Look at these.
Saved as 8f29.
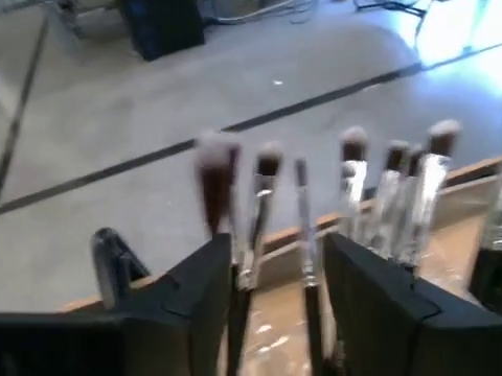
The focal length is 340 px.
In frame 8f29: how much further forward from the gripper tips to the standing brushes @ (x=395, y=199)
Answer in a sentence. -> Counting only the direction the gripper points, the standing brushes @ (x=395, y=199) are ahead of the jaw tips by 2.5 centimeters.
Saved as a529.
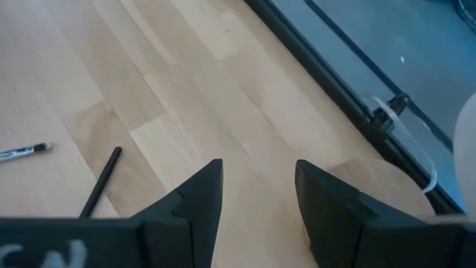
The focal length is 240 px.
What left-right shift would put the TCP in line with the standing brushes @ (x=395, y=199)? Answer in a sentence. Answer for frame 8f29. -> The left/right displacement of the standing brushes @ (x=395, y=199) relative to the tool tip is 4.9 centimeters to the right.
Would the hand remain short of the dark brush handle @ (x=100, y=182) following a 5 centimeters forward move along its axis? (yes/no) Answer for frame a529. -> Yes
